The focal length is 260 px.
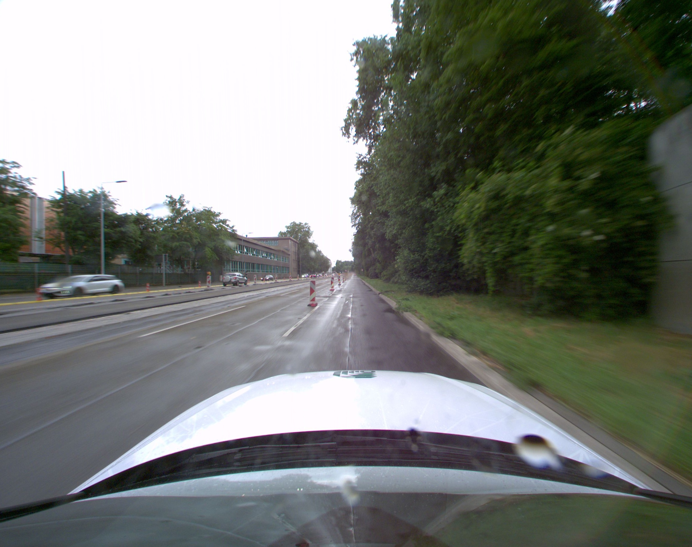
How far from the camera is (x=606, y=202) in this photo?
20.5ft

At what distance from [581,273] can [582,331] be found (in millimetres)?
2371

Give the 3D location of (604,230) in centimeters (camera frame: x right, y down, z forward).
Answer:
(555, -88, 567)

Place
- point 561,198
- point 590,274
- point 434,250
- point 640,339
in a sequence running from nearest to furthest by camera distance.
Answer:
point 640,339 → point 561,198 → point 590,274 → point 434,250

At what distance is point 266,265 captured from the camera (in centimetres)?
7871

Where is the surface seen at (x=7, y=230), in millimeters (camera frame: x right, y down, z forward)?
(-27590, -3261, 20831)

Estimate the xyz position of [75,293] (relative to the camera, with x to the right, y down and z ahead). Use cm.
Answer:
(-1763, 139, 1655)

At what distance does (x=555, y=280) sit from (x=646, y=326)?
2.03m

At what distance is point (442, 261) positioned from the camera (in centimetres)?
1382

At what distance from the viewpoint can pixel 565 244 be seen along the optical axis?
6.13 m

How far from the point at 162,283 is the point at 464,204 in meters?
41.0

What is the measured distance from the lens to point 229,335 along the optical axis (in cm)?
663

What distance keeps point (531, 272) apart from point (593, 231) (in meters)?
1.47

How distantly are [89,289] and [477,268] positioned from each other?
2336cm

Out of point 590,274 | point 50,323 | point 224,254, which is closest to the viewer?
point 590,274

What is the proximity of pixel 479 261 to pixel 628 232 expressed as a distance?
3.32m

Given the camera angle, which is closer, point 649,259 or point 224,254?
point 649,259

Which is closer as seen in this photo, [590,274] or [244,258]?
[590,274]

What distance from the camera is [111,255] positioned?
27759 mm

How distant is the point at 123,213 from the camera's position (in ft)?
91.5

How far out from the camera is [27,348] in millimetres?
5464

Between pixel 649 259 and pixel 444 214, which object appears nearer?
pixel 649 259

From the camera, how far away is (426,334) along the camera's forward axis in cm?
648
